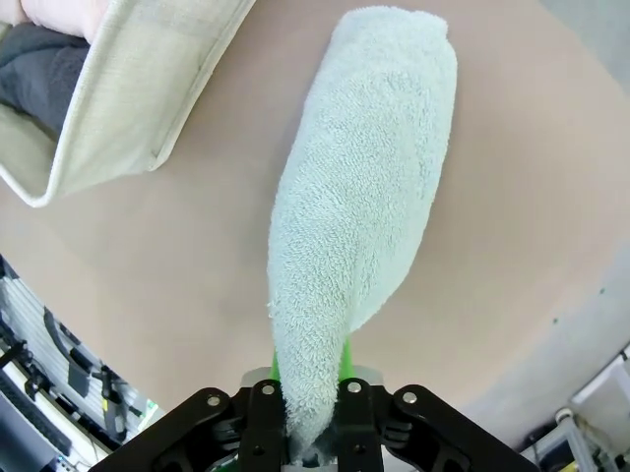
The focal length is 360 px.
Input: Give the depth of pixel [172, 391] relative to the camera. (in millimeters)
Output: 399 millimeters
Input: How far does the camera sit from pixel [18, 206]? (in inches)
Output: 14.2 inches
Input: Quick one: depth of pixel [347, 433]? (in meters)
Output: 0.082 meters
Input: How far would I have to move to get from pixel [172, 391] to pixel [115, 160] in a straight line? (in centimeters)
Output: 30.9 centimeters
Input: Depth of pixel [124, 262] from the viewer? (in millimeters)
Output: 343 millimeters
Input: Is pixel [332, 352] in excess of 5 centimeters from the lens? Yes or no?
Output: Yes
